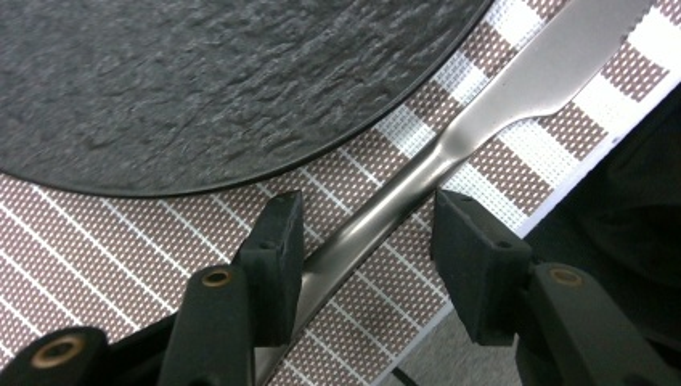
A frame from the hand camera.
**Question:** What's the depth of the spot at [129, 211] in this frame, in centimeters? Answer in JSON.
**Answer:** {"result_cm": 11.3}

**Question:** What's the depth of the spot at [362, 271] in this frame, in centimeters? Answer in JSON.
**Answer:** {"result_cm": 11.3}

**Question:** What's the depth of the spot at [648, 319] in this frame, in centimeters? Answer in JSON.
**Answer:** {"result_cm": 26.9}

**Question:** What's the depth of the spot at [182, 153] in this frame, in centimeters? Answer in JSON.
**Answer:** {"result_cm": 9.2}

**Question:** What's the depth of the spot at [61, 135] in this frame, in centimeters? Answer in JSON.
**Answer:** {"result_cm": 9.3}

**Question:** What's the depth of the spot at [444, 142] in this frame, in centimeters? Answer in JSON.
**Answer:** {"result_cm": 10.5}

